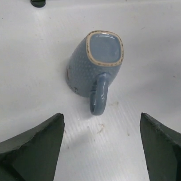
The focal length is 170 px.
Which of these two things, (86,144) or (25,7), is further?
(25,7)

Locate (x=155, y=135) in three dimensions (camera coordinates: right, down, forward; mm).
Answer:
(39, 27, 100)

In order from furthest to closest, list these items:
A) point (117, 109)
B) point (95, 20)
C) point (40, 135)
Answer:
point (95, 20) > point (117, 109) > point (40, 135)

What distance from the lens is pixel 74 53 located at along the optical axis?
0.707 ft

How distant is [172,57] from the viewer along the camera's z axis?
1.040 feet

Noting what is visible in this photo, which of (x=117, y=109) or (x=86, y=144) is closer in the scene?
(x=86, y=144)

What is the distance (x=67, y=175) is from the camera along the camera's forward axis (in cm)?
22.3

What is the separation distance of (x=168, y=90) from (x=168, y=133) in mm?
222

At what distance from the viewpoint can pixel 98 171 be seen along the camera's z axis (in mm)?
232

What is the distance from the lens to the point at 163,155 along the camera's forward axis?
8.6 cm

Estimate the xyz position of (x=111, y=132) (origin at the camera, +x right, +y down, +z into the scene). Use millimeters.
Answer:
(31, 61, 252)

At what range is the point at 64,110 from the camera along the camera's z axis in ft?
0.808

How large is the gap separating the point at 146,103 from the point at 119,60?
120 millimetres

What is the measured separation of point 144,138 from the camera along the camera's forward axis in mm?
130

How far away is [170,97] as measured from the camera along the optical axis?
0.954ft

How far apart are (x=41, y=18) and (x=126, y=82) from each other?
0.167 m

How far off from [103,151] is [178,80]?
188 millimetres

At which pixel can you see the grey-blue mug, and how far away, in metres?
[93, 63], 0.182 metres
